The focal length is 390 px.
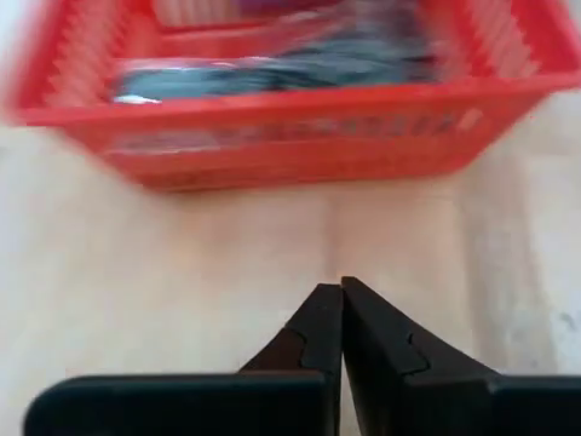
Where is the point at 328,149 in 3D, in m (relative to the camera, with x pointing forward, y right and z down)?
(0.114, 0.011, -0.020)

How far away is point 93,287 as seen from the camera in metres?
0.122

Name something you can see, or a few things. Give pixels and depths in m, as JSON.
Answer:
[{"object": "travel size toiletries", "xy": [272, 70], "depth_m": 0.146}]

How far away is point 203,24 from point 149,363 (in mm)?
153

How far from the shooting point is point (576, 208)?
0.413 feet

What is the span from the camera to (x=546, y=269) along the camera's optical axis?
11.6cm

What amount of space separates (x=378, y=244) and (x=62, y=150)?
121 millimetres

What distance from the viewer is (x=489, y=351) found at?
105 mm

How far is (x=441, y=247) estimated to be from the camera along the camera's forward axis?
0.121 m

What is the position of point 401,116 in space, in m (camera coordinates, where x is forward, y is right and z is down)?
(0.099, 0.028, -0.026)

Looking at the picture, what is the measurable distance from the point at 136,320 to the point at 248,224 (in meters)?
0.044

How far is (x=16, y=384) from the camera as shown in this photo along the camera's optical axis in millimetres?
109

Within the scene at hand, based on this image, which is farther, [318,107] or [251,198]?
[251,198]

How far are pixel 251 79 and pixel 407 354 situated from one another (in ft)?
0.375

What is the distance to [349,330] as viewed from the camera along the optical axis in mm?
89

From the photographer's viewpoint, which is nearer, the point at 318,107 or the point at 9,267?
the point at 318,107

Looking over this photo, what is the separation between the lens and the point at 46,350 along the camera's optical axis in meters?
0.113
